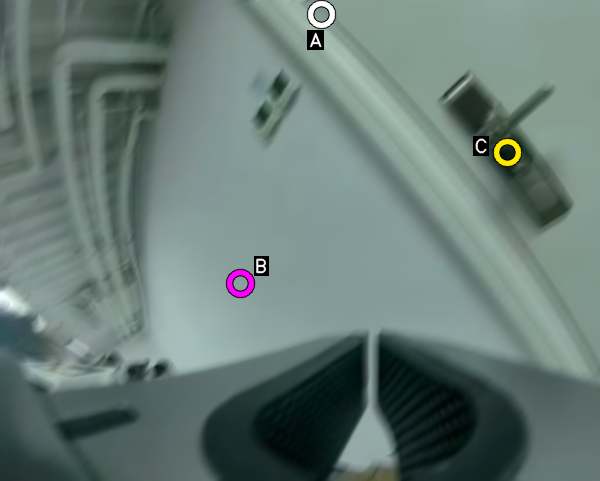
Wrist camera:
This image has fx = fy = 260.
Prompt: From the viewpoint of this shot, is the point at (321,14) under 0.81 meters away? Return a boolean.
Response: True

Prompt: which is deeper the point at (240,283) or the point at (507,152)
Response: point at (240,283)

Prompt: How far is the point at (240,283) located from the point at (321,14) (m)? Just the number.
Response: 1.123

